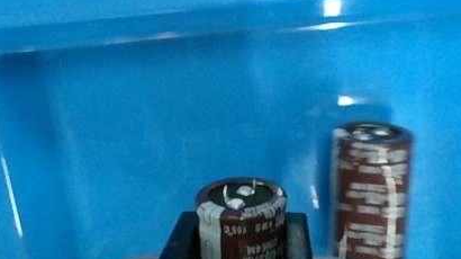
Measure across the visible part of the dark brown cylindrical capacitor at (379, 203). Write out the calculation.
Real size ≈ 2.6 cm
Edges: (334, 201), (406, 205)
Apparent size = √((406 − 334)² + (205 − 201)²) = 72 px
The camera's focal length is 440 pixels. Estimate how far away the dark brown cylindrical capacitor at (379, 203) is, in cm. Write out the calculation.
Distance from the camera = focal length × real size / apparent size = 440 × 2.6 / 72 = 15.9 cm
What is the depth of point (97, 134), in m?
0.176
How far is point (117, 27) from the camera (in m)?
0.146
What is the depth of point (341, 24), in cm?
17.0
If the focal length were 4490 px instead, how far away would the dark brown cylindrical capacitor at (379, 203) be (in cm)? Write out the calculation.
Distance from the camera = focal length × real size / apparent size = 4490 × 2.6 / 72 = 162.1 cm
